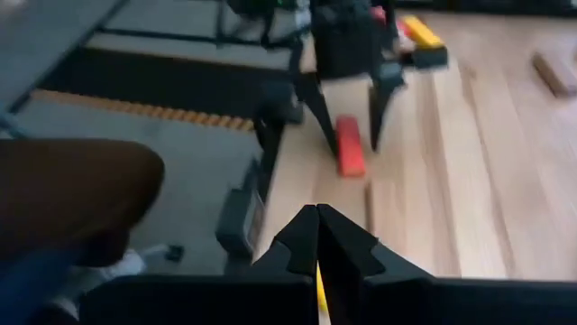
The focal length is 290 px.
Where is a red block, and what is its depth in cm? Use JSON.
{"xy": [352, 158], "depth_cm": 30.4}
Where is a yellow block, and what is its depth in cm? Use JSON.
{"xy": [417, 31], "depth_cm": 42.5}
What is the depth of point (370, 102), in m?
0.288
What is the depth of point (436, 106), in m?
0.360
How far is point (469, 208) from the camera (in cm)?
28.5
